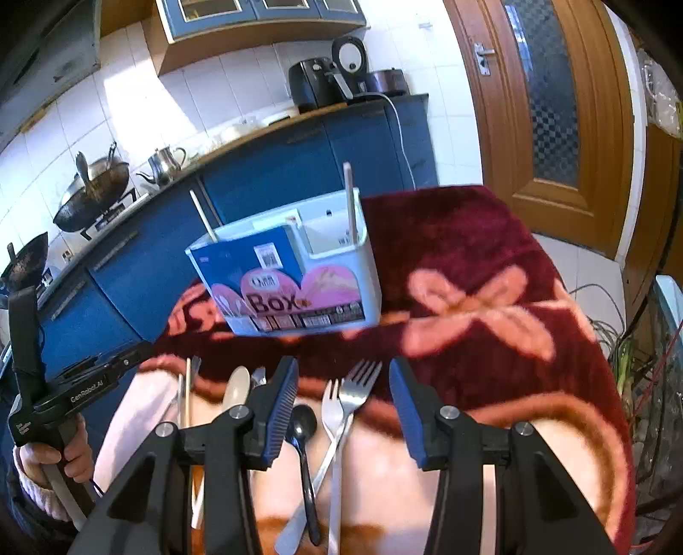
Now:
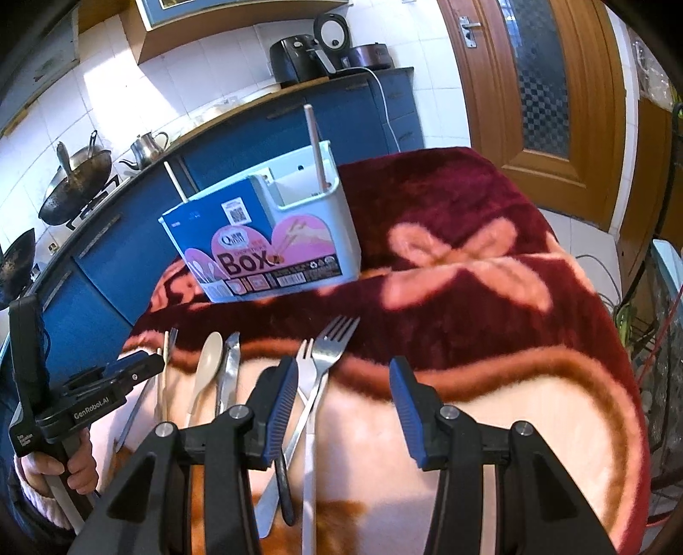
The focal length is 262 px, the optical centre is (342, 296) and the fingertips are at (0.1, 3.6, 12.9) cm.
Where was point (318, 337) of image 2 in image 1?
[343, 379]
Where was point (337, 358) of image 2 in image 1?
[362, 401]
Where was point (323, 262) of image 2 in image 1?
[348, 307]
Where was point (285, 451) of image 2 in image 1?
[313, 481]
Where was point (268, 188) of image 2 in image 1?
[300, 236]
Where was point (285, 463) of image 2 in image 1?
[312, 492]
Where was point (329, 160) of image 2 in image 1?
[358, 210]
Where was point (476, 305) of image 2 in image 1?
[487, 355]
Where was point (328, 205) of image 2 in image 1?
[357, 257]
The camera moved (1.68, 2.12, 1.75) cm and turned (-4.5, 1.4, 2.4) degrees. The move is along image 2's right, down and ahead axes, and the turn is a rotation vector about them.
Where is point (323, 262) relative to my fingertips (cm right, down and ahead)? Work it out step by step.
In image 1: (348, 307)
Lens distortion: small
With the camera's turn undone = (348, 307) rotated by (4.5, -1.4, -2.4) degrees = (342, 286)
Parallax in y = 286 - 262 = 24 px
Pixels from centre = 286 - 296 = -10 px
Depth = (focal length · move down - pixels from centre · move ahead) / parallax = (262 · 2.12 - (-10) · 1.75) / 24 = (555.44 - (-17.5)) / 24 = 572.94 / 24 = 23.9 cm
Right of the camera = (x - centre x) · depth / focal length = (323 - 342) · 23.9 / 262 = -1.7 cm
Down from the camera = (y - centre y) · depth / focal length = (262 - 296) · 23.9 / 262 = -3.1 cm
Offset = (right, down, depth) - fingertips = (-1.7, -3.1, 23.9) - (0.1, 3.6, 12.9) = (-1.8, -6.7, 11.0) cm
Between the fingers? no
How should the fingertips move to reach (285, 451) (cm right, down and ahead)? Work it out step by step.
In image 1: (313, 481)
Lens distortion: too large to triangulate
Estimated depth ≈ 14.4 cm
Right of the camera ≈ -3.6 cm
Down from the camera ≈ 10.0 cm
Offset = (right, down, depth) - fingertips = (-3.6, 10.0, 14.4) - (0.1, 3.6, 12.9) = (-3.7, 6.4, 1.5) cm
Between the fingers? no
